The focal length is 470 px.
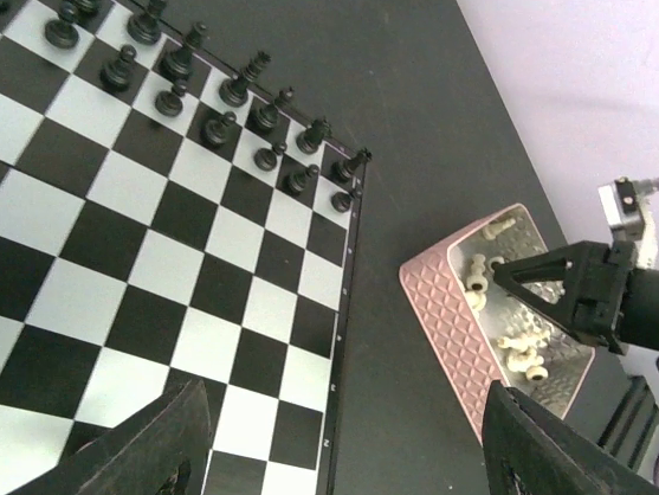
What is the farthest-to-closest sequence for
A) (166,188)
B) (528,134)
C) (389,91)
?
(528,134)
(389,91)
(166,188)

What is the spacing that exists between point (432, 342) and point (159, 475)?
0.322 m

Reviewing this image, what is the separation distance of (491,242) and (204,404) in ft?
1.436

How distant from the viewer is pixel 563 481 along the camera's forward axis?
60mm

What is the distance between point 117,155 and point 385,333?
21.4 centimetres

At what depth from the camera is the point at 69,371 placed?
0.643 feet

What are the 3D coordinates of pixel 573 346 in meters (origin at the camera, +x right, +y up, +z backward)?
(0.250, -0.101, -0.464)

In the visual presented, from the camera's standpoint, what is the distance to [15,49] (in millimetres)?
229

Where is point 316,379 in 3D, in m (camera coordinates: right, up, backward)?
(-0.008, -0.078, -0.274)

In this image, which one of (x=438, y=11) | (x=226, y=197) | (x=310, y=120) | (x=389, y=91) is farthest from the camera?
(x=438, y=11)

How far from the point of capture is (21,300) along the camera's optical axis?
194 millimetres

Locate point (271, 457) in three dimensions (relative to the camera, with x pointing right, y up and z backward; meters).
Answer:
(-0.030, -0.108, -0.239)

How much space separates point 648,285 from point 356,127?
25.6cm

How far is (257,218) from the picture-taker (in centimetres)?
28.6

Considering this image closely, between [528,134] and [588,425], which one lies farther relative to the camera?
[528,134]

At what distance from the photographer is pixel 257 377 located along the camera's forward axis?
24.9 centimetres

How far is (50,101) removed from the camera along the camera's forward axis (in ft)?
0.757

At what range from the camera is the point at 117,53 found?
0.265 m

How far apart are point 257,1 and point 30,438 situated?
34.6cm

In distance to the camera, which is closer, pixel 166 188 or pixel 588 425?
pixel 166 188

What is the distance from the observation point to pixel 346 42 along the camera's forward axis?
447 millimetres

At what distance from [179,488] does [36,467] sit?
5.31 inches

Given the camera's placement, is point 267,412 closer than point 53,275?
No
